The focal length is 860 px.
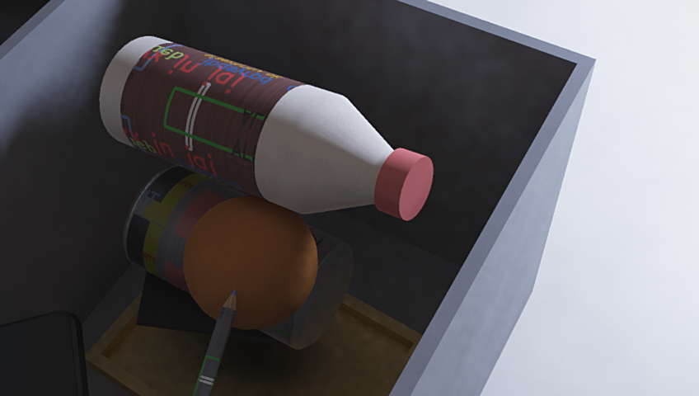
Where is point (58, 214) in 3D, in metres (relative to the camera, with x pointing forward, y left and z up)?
(0.508, 0.171, -0.009)

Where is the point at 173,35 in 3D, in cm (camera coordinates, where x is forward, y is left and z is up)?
(54.1, 11.0, 10.2)

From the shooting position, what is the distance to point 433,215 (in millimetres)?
564

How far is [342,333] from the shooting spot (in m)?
0.564

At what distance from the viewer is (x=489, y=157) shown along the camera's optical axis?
0.490 metres

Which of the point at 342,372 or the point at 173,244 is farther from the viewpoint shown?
the point at 342,372

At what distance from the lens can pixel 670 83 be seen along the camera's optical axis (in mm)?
690

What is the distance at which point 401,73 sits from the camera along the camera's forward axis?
47.5 cm

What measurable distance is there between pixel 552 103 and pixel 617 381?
209mm

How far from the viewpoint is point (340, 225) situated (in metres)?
0.617

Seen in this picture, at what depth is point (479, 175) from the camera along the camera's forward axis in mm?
507

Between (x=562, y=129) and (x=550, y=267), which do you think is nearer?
(x=562, y=129)

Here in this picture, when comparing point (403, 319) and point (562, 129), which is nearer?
point (562, 129)

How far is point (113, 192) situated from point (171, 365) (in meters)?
0.117

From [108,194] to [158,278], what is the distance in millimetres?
64

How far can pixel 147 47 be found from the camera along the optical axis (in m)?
0.439

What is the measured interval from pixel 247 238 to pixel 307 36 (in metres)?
0.146
